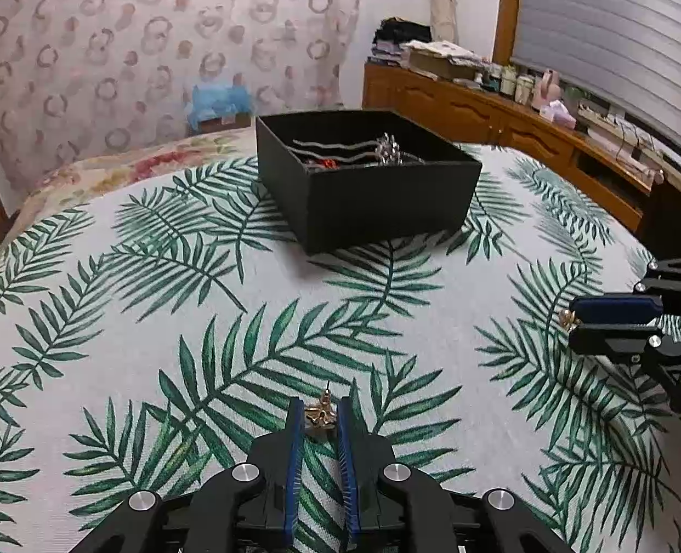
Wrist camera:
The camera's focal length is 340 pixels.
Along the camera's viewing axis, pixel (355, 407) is 5 inches out.
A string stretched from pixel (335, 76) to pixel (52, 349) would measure 89 inches.
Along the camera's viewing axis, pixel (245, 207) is 10 inches out.
